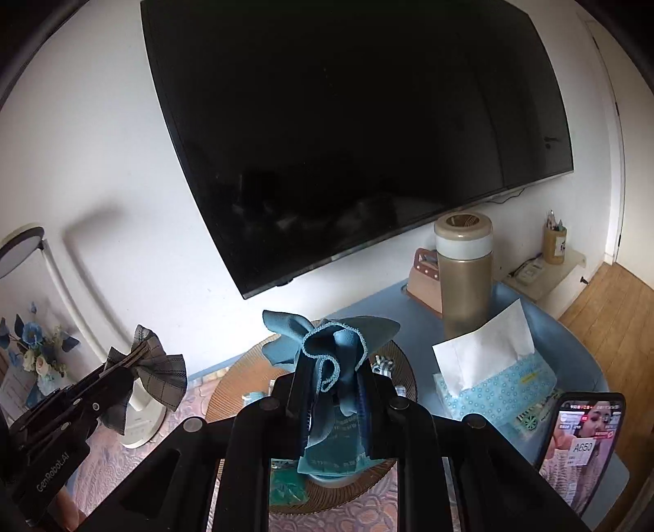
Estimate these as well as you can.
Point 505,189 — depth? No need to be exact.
Roughly 39 centimetres.

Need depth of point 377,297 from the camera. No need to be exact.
Roughly 52 centimetres.

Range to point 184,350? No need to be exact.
Roughly 46 centimetres.

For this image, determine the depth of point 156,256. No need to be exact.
Roughly 37 centimetres.

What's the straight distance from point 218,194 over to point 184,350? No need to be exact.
Roughly 35 centimetres.

